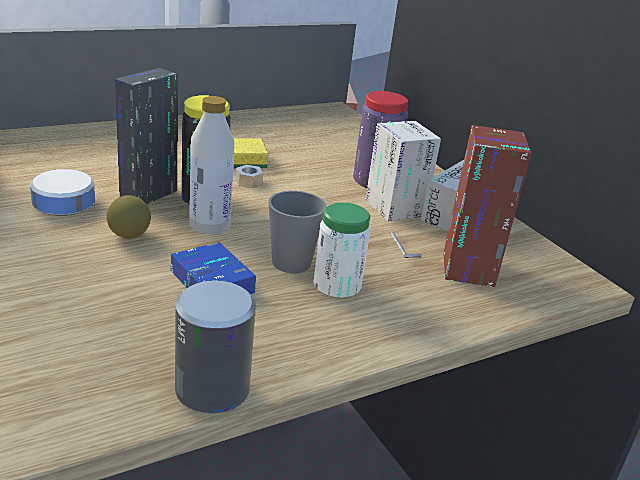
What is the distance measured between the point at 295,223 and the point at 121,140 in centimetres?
29.6

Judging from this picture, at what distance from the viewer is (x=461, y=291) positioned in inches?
36.43

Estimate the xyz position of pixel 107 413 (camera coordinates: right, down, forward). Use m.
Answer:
(-0.201, 0.164, 0.675)

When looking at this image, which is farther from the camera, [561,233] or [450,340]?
[561,233]

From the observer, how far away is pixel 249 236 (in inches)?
39.00

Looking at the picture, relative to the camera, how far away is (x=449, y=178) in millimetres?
1065

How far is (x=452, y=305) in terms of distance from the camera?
0.90 meters

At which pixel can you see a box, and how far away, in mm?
[147, 134], 988 mm

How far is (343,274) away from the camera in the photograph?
33.75 inches

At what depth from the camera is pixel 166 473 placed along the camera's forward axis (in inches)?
66.93

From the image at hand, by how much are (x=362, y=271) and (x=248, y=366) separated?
240mm

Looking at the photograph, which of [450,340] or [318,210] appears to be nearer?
[450,340]

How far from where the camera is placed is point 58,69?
1211 mm

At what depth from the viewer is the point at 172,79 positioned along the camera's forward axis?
3.249 ft

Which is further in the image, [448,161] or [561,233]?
[448,161]

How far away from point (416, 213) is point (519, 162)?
25.7cm

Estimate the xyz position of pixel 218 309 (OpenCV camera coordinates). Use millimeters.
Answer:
(-92, 63, 650)

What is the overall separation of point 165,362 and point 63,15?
283.1 cm
